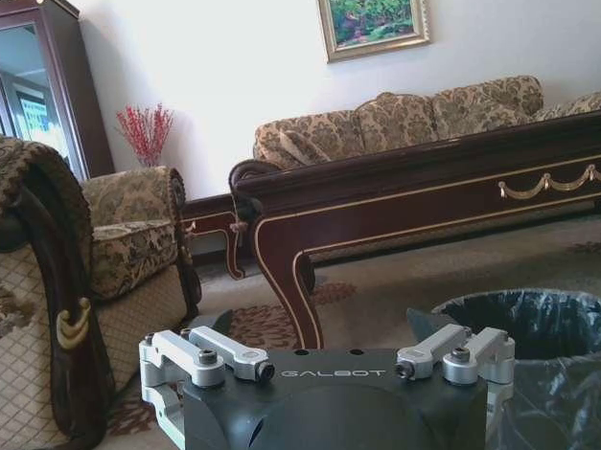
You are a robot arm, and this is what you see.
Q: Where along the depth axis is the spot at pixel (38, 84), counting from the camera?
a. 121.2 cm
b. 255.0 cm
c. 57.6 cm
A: b.
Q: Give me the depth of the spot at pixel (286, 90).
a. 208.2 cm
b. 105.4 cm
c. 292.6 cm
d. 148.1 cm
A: c.
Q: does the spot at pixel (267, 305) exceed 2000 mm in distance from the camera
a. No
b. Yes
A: a.
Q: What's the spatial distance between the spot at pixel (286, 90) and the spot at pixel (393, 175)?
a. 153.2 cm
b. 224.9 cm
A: b.
